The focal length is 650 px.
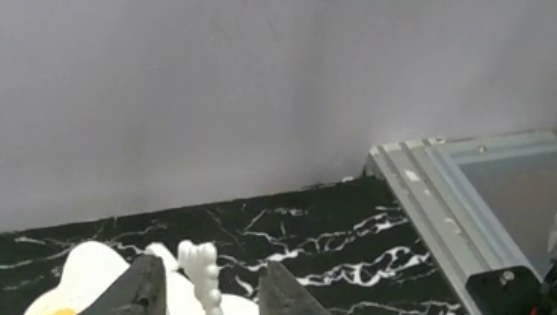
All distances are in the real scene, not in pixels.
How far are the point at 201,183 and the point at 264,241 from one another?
0.308ft

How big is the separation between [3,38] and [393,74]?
0.371m

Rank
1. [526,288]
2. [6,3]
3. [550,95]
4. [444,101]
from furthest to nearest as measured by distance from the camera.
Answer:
[550,95]
[444,101]
[526,288]
[6,3]

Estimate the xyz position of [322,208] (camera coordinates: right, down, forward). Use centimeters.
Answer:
(4.4, 5.3, 67.8)

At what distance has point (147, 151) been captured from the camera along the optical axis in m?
0.622

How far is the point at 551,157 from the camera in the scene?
793 mm

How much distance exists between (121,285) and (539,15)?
2.178 feet

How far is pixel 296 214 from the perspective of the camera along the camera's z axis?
2.184 ft

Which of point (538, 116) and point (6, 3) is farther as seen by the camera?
point (538, 116)

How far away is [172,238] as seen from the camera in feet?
2.034

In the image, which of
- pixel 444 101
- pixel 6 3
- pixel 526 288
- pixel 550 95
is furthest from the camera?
pixel 550 95

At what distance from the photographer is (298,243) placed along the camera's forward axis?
2.090 ft

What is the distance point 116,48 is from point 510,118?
486 millimetres

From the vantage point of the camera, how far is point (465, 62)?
69.8 cm

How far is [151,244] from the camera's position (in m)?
0.607

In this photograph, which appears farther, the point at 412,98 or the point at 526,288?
the point at 412,98

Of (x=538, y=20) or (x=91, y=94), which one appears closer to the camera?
(x=91, y=94)

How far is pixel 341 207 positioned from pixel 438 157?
0.148 metres

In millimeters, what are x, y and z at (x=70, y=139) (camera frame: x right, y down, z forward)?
(-190, -16, 583)

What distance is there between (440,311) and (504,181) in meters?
0.214

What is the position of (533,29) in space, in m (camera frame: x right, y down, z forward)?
(0.260, -0.131, 0.703)

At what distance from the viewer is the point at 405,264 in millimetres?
636

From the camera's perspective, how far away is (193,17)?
21.09 inches
